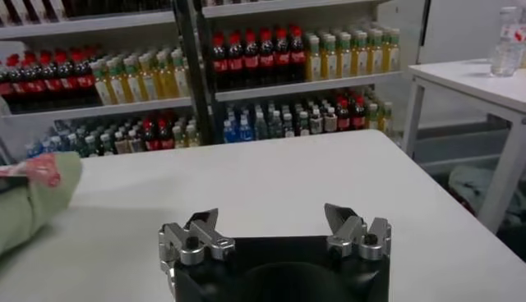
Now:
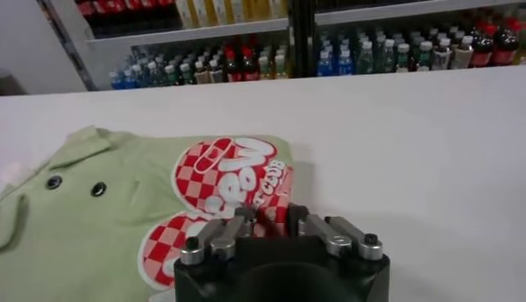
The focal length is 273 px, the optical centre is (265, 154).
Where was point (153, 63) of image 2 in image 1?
[73, 134]
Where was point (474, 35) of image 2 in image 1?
[337, 106]
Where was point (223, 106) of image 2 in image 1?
[104, 172]
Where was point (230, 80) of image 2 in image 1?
[148, 147]
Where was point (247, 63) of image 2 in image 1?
[163, 132]
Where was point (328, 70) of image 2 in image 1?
[231, 135]
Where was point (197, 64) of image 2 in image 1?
[117, 134]
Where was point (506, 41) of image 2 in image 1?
[357, 110]
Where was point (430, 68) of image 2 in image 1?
[310, 131]
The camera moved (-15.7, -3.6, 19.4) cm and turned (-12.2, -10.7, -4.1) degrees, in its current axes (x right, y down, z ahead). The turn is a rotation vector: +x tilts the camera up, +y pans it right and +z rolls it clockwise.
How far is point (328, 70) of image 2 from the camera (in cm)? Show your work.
In image 1: (231, 135)
Lens distortion: small
Corrected for the turn = (231, 135) rotated by (12.2, 10.7, 4.1) degrees = (286, 74)
Parallax in x = 286 - 328 = -42 px
Pixels from centre = 286 - 265 = 21 px
Depth = (focal length × move right - pixels from centre × move ahead) / parallax = (273 × (-15.7) - 21 × 19.4) / (-42) = (-4286.1 - 407.4) / (-42) = -4693.5 / (-42) = 111.8 cm
